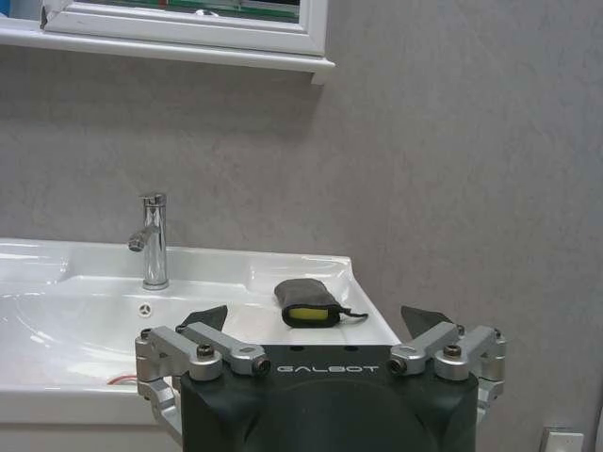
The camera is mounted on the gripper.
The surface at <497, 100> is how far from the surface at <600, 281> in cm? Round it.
approximately 51 cm

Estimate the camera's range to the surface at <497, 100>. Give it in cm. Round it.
approximately 80 cm

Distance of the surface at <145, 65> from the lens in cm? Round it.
approximately 75 cm

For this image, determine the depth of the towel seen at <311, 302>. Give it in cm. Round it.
approximately 61 cm

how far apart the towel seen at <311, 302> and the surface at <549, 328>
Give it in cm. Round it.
approximately 67 cm

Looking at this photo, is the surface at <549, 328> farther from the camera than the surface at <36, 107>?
yep

